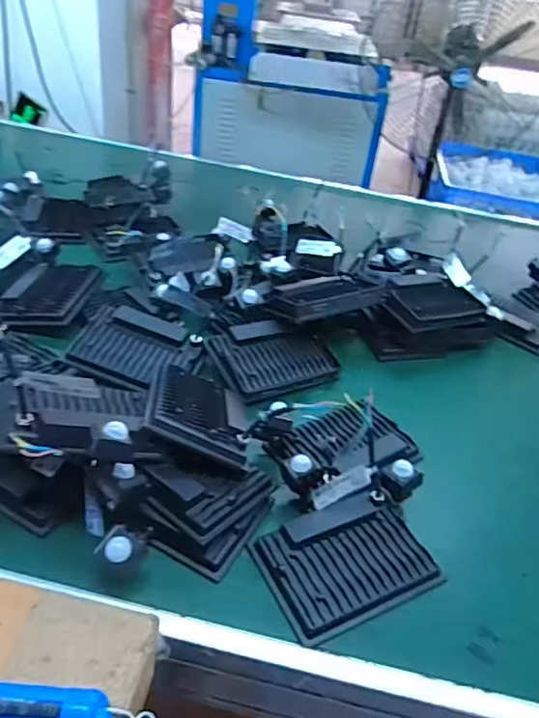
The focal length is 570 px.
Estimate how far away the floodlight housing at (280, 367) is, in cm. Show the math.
Endpoints: (222, 379), (325, 345)
Actual size: about 16.8 cm
Size in pixels = sqrt((325 - 222)^2 + (379 - 345)^2) = 108 px
Distance = focal length * actual size / size in pixels = 570 * 16.8 / 108 = 88.7 cm
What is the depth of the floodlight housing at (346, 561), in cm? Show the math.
Endpoints: (276, 601), (412, 533)
Actual size: about 16.7 cm
Size in pixels = sqrt((412 - 276)^2 + (601 - 533)^2) = 152 px
Distance = focal length * actual size / size in pixels = 570 * 16.7 / 152 = 62.6 cm
